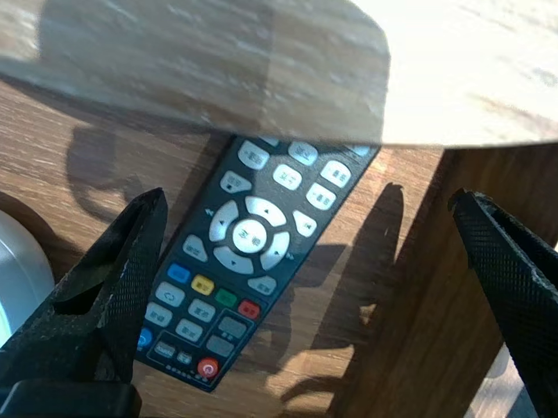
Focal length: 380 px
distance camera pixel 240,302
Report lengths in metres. That's 0.15m.
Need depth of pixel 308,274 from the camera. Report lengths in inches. That's 6in.
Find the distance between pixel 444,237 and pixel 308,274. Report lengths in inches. Approximately 2in.
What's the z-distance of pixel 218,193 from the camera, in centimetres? About 13cm from the camera.
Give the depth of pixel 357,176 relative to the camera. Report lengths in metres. Around 0.14m.
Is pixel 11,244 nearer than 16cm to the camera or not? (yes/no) Yes.
